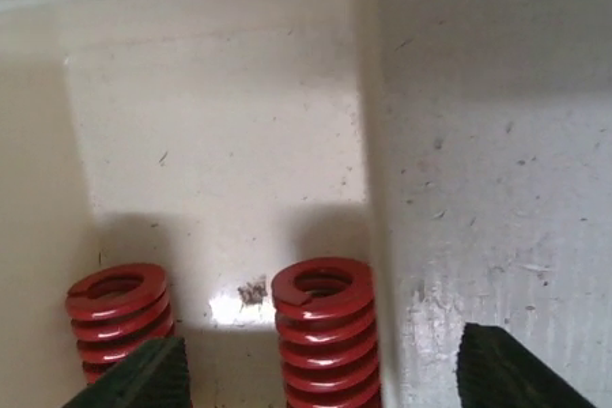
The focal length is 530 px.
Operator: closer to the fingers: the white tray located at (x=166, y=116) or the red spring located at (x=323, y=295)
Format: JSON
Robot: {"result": "red spring"}
